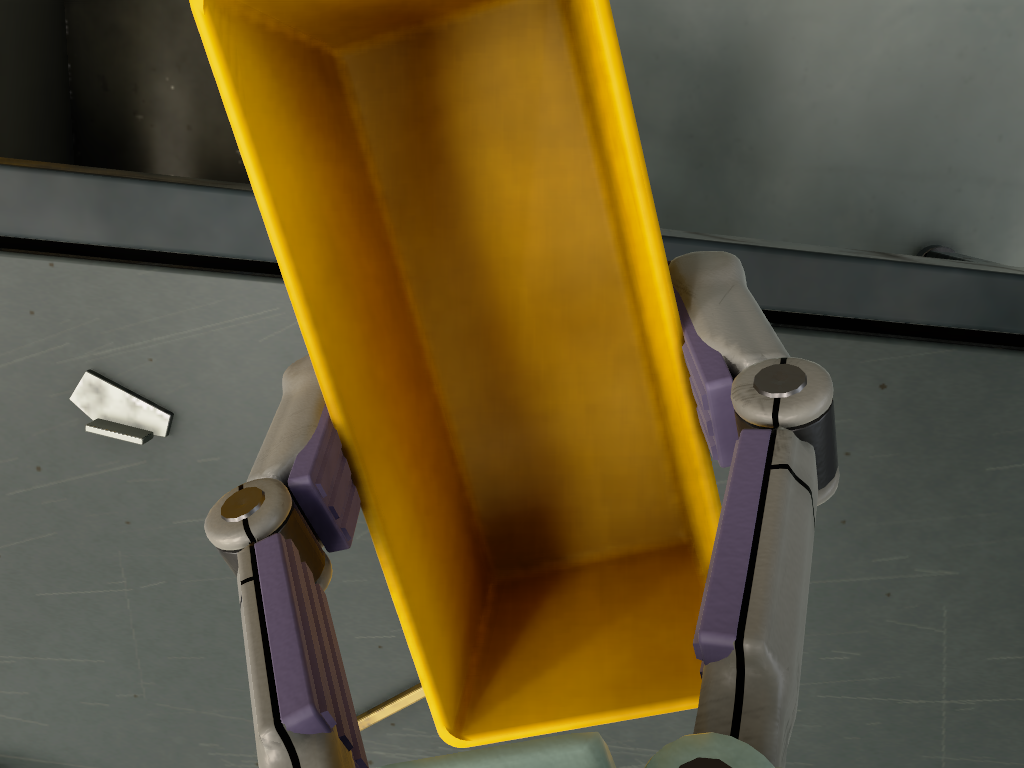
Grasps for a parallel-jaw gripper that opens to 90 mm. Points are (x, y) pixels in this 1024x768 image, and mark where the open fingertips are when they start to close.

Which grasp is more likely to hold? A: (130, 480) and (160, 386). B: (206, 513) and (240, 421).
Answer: A

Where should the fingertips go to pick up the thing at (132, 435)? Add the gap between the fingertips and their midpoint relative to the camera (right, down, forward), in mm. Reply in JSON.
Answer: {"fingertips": [[123, 463], [130, 390]], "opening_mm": 26, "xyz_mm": [-124, 14, 259]}

